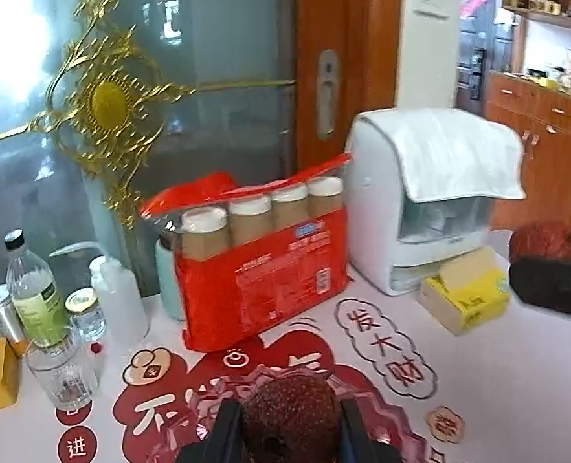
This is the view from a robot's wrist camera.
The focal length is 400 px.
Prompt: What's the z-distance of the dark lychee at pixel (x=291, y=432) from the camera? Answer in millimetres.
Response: Roughly 97 millimetres.

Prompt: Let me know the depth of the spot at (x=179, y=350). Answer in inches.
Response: Roughly 21.2 inches.

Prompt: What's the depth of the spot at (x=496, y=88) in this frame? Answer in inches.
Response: Roughly 76.6 inches.

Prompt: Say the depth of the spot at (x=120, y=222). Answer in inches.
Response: Roughly 24.3 inches.

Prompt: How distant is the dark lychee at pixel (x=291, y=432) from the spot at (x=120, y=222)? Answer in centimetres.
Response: Roughly 59.2 centimetres.

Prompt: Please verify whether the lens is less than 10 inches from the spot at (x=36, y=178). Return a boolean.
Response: False

